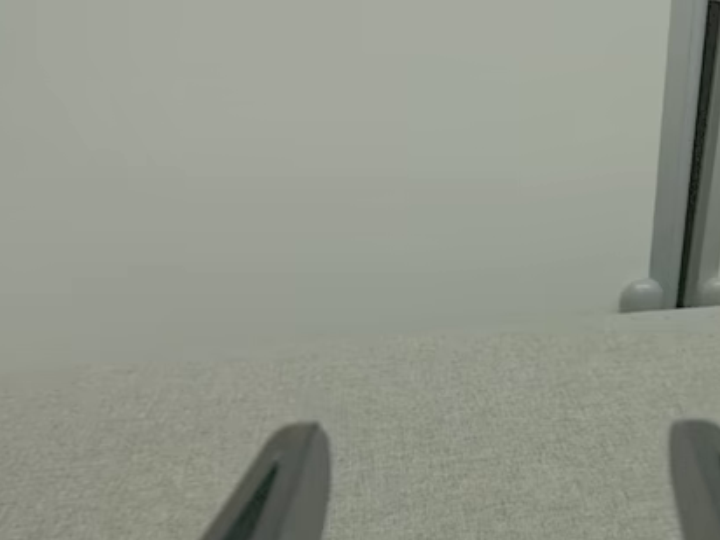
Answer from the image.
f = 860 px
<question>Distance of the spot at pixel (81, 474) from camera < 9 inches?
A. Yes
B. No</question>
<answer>B</answer>
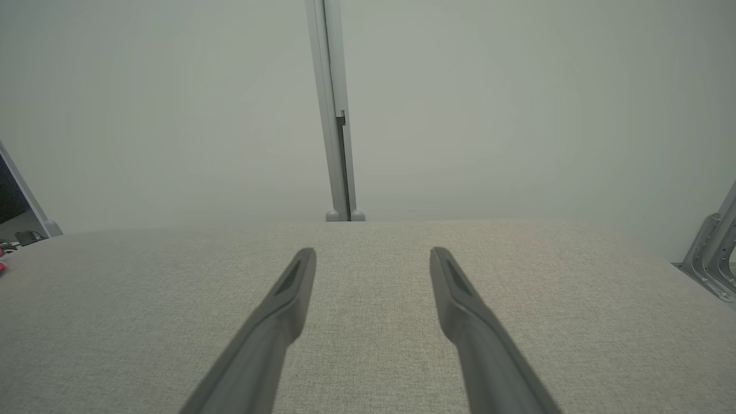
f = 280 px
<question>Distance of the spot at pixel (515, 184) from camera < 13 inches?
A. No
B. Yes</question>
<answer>A</answer>
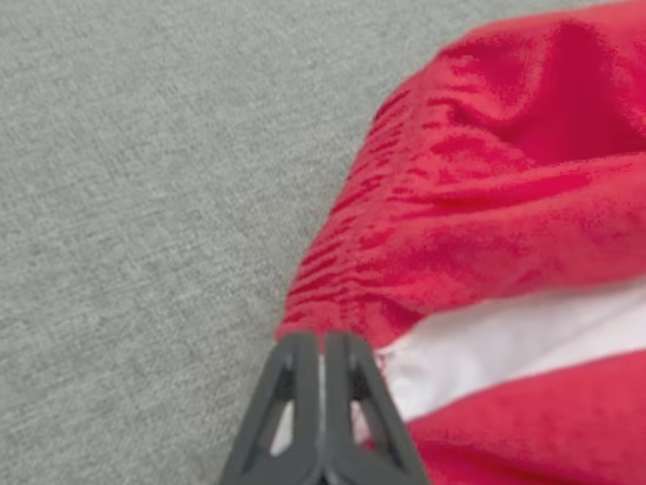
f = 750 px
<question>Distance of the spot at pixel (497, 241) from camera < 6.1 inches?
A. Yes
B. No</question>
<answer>A</answer>
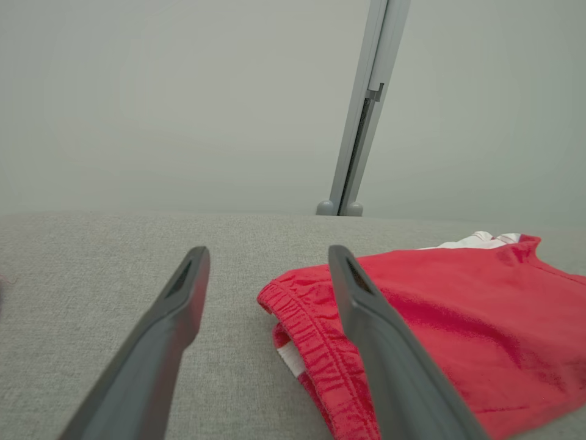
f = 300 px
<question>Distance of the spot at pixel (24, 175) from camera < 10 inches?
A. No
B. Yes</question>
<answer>A</answer>
